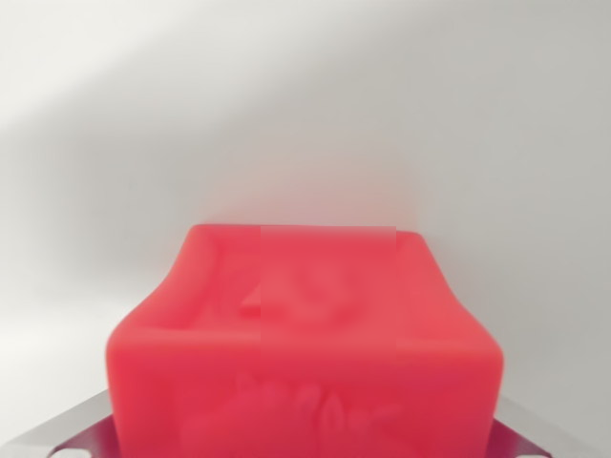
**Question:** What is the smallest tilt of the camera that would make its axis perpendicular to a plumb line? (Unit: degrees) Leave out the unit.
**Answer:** 74

